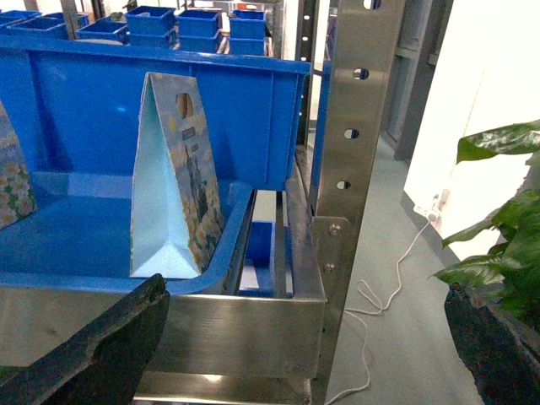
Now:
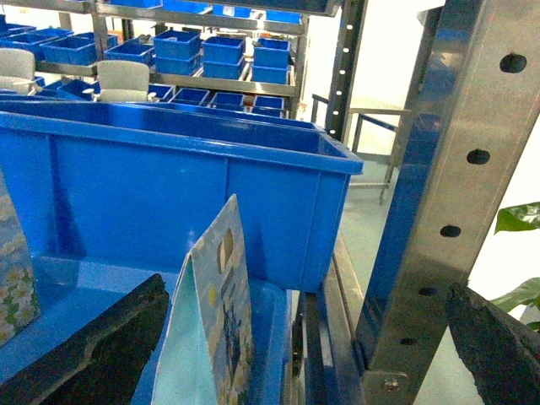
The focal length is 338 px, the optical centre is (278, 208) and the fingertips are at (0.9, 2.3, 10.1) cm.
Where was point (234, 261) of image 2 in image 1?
[195, 125]
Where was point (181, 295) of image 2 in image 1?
[146, 113]
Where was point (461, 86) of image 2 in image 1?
out of view
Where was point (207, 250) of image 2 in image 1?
[166, 85]
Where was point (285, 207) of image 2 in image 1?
[246, 109]
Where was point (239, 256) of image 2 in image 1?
[201, 127]
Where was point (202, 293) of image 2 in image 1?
[161, 110]
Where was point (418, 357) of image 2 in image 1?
[354, 199]
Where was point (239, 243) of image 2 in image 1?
[199, 115]
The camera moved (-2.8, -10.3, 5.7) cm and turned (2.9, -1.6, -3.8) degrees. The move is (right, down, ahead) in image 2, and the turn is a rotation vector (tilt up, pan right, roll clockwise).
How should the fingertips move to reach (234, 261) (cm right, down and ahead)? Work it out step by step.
Match in image 1: (195, 125)
Lens distortion: small
Corrected for the turn = (195, 125) rotated by (-2.9, 1.6, 3.8) degrees = (211, 138)
Disparity in y = 138 - 261 = -123 px
Pixels from centre = 138 - 208 = -70 px
Depth = (focal length · move down - pixels from centre · move ahead) / disparity = (338 · (-10.3) - (-70) · 5.7) / (-123) = (-3481.4 - (-399)) / (-123) = -3082.4 / (-123) = 25.1 cm
Right of the camera = (x - centre x) · depth / focal length = (234 - 278) · 25.1 / 338 = -3.3 cm
Down from the camera = (y - centre y) · depth / focal length = (261 - 208) · 25.1 / 338 = 3.9 cm
Offset = (right, down, depth) - fingertips = (-3.3, 3.9, 25.1) - (0.9, 2.3, 10.1) = (-4.2, 1.6, 15.0) cm
If I closed now, would that point be between the fingertips? no
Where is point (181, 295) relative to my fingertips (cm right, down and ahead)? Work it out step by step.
Match in image 1: (146, 113)
Lens distortion: small
Corrected for the turn = (146, 113) rotated by (-2.9, 1.6, 3.8) degrees = (164, 124)
Disparity in y = 124 - 295 = -171 px
Pixels from centre = 124 - 208 = -84 px
Depth = (focal length · move down - pixels from centre · move ahead) / disparity = (338 · (-10.3) - (-84) · 5.7) / (-171) = (-3481.4 - (-478.8)) / (-171) = -3002.6 / (-171) = 17.6 cm
Right of the camera = (x - centre x) · depth / focal length = (181 - 278) · 17.6 / 338 = -5.1 cm
Down from the camera = (y - centre y) · depth / focal length = (295 - 208) · 17.6 / 338 = 4.5 cm
Offset = (right, down, depth) - fingertips = (-5.1, 4.5, 17.6) - (0.9, 2.3, 10.1) = (-6.0, 2.2, 7.5) cm
If I closed now, would that point be between the fingertips? no
